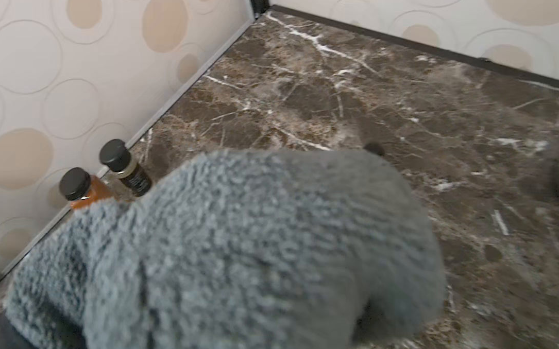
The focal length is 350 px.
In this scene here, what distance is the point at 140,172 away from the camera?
48.0 cm

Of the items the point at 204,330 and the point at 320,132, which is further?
the point at 320,132

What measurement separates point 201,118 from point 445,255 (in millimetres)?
376

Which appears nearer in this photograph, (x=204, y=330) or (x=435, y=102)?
(x=204, y=330)

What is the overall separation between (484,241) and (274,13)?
0.49 metres

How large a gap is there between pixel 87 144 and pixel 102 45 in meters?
0.17

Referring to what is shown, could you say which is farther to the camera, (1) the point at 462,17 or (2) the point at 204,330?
(1) the point at 462,17

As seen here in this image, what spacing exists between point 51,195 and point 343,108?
0.51m

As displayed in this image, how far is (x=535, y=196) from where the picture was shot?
447mm

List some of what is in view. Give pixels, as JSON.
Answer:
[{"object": "cloth", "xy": [226, 276]}]

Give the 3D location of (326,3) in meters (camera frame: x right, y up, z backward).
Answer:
(0.083, 0.299, -0.653)

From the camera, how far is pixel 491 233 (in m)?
0.43

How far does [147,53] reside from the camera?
578mm

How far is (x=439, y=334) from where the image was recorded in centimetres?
39.5

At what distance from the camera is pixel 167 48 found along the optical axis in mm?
610

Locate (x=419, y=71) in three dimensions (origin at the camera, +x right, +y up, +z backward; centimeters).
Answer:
(19.5, 14.3, -55.2)

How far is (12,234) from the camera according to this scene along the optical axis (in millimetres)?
523

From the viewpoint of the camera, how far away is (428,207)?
0.46 meters
